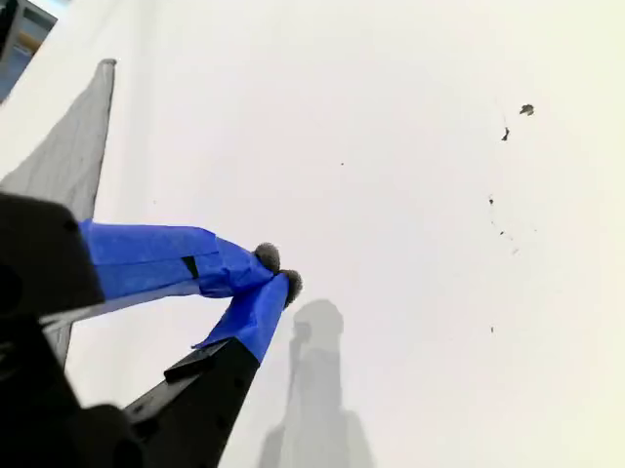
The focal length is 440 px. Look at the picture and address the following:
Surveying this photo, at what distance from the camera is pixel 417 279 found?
0.143m

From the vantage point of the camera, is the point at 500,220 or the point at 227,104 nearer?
the point at 500,220

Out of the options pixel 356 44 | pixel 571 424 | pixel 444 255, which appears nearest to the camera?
pixel 571 424

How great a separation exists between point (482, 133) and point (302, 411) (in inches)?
4.46

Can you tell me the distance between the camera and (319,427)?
0.150 metres

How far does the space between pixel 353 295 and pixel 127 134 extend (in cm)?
25.4

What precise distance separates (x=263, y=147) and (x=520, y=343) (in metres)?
0.148

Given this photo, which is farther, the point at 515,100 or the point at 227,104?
the point at 227,104

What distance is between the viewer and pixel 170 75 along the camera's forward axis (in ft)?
1.037

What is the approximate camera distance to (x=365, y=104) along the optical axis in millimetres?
183

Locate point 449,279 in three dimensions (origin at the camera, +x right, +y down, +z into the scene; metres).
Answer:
(0.041, 0.014, 0.136)

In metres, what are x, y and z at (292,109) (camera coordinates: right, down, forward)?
(-0.012, -0.060, 0.214)

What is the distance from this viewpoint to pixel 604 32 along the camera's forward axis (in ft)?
0.420

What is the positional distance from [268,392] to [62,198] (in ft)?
0.924

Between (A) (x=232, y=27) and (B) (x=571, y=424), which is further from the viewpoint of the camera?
(A) (x=232, y=27)

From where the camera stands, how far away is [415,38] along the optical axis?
0.580 ft

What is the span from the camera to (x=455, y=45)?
162 millimetres

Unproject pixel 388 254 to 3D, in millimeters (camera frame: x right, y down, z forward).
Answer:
(25, 7, 153)

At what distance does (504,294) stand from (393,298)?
0.035 metres

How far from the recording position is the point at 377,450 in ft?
0.440

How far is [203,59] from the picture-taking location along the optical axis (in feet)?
0.956

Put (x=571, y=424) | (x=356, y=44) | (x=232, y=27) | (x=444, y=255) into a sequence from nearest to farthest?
(x=571, y=424), (x=444, y=255), (x=356, y=44), (x=232, y=27)

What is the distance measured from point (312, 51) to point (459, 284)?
14.4 cm
